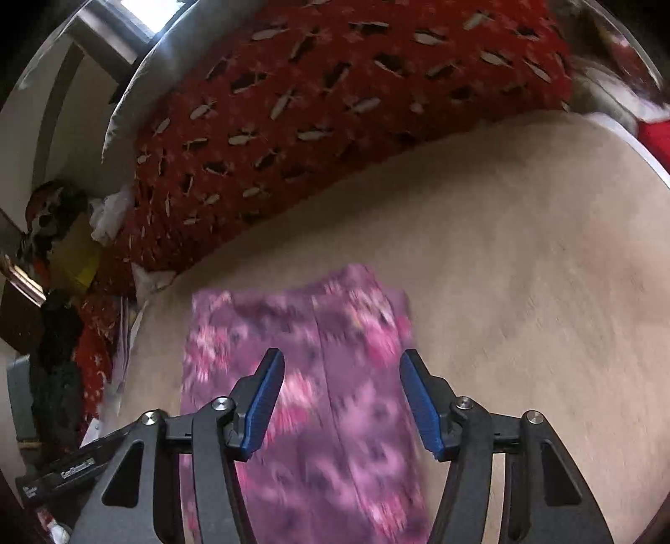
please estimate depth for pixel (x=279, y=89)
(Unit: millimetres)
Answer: ~264 mm
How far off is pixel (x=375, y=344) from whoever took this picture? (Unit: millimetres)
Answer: ~154 mm
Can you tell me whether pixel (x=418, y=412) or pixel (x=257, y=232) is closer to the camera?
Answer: pixel (x=418, y=412)
